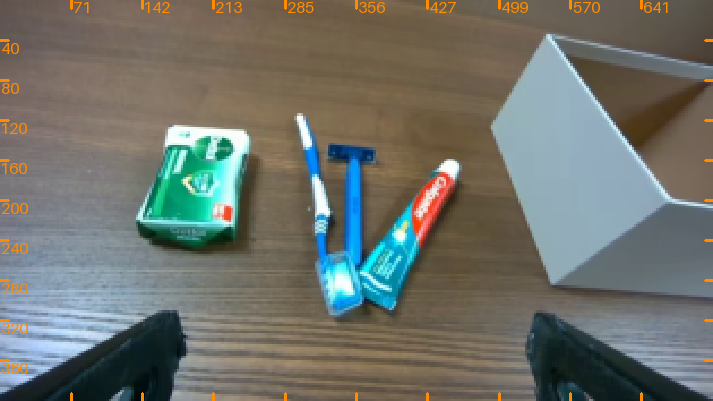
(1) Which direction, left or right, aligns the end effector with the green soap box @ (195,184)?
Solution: left
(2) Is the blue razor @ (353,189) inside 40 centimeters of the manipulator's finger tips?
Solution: yes
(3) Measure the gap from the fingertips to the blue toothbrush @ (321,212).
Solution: 16.4 centimeters
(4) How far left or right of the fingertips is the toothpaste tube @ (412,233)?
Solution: right by 3.8 centimeters
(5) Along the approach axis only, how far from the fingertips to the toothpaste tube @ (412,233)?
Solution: 14.7 centimeters
